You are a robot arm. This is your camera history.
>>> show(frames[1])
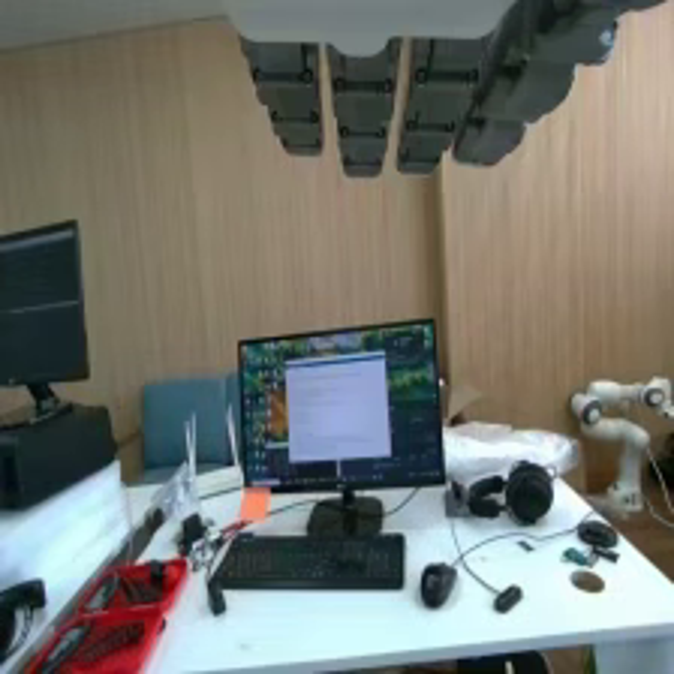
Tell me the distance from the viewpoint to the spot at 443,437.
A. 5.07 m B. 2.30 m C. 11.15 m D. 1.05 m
D. 1.05 m
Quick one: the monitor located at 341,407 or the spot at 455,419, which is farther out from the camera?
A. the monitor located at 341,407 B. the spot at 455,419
B. the spot at 455,419
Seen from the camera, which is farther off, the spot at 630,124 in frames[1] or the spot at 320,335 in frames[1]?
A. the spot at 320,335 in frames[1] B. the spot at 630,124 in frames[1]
B. the spot at 630,124 in frames[1]
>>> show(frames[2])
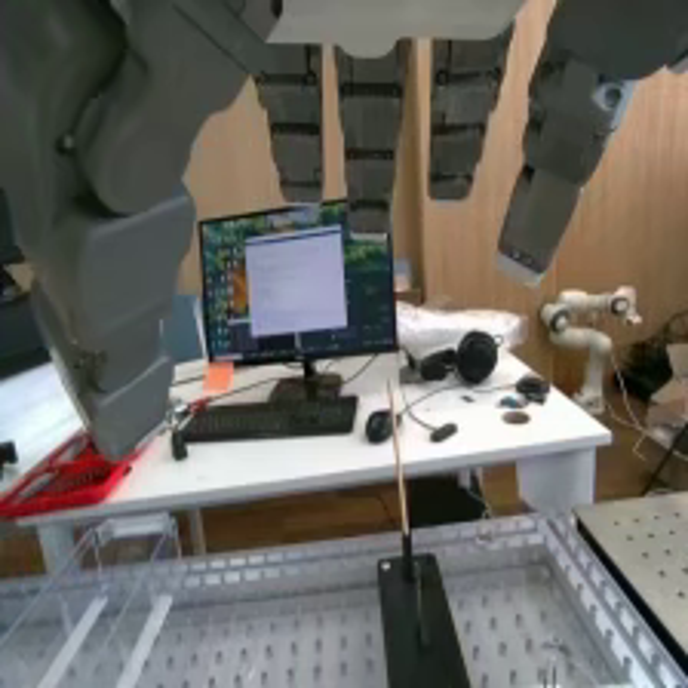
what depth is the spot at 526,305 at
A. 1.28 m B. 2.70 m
B. 2.70 m
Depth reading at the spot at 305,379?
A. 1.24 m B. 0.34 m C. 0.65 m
A. 1.24 m
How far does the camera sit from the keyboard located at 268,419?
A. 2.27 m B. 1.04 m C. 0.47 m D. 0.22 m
B. 1.04 m
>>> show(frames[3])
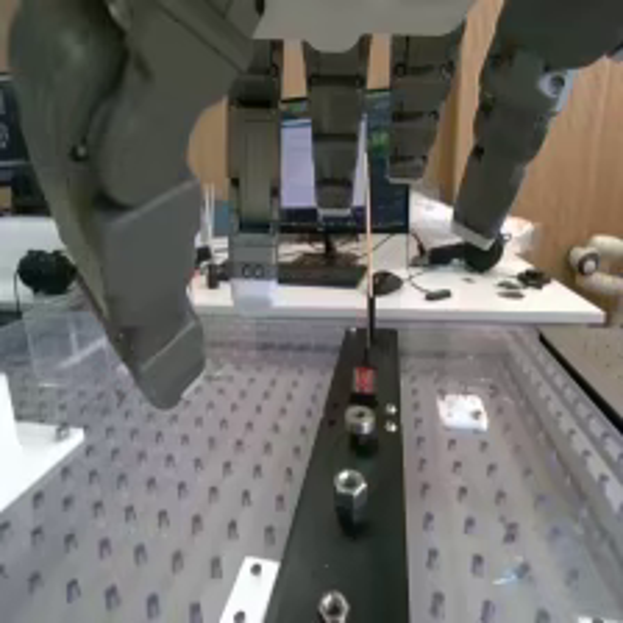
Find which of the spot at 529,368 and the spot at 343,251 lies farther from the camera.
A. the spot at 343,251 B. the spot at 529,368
A. the spot at 343,251
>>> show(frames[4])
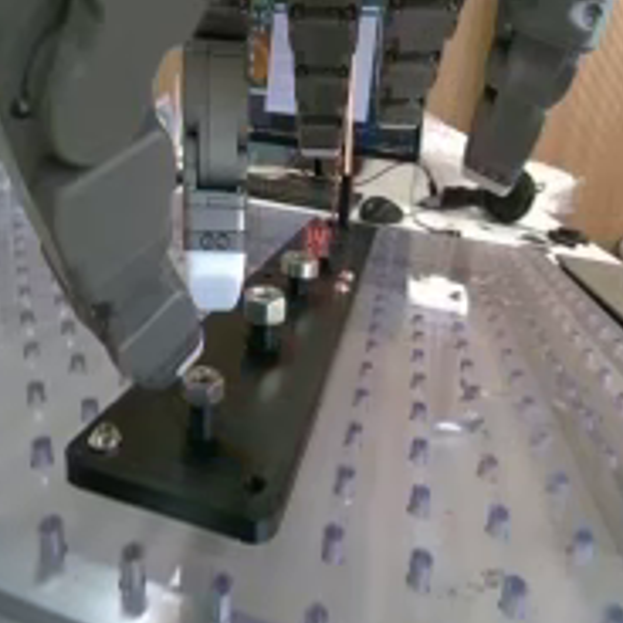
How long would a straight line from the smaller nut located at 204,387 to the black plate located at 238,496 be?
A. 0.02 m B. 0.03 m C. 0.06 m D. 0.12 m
B. 0.03 m
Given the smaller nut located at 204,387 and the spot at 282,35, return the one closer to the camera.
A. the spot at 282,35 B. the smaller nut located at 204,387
B. the smaller nut located at 204,387
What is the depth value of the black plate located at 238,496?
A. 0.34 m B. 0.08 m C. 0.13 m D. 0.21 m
C. 0.13 m
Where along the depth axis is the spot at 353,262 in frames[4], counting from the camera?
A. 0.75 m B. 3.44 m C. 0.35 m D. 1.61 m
C. 0.35 m
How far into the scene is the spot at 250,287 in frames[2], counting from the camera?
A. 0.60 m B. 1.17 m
B. 1.17 m
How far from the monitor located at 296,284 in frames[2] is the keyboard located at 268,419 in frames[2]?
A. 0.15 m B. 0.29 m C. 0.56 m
B. 0.29 m
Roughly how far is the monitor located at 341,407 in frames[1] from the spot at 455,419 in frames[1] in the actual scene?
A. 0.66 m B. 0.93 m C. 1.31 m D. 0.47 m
C. 1.31 m
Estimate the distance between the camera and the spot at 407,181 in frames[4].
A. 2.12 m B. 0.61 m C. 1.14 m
C. 1.14 m
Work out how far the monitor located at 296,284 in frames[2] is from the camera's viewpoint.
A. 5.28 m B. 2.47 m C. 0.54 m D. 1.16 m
D. 1.16 m
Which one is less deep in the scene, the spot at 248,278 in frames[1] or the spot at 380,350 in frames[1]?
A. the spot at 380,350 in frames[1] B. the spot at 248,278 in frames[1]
A. the spot at 380,350 in frames[1]
